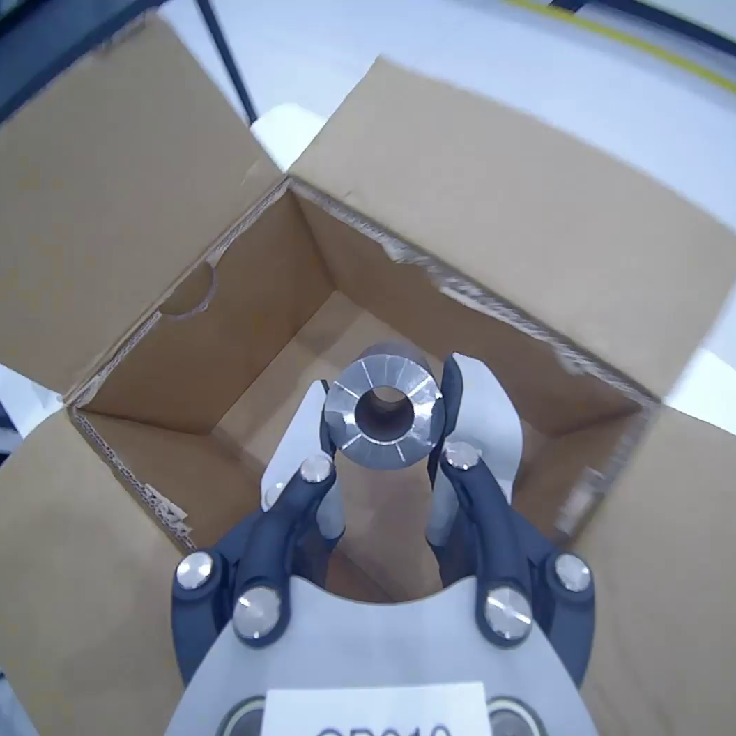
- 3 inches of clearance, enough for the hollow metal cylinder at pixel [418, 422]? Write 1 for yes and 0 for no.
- 1
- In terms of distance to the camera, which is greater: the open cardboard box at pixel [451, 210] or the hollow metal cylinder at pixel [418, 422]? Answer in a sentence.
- It's the open cardboard box.
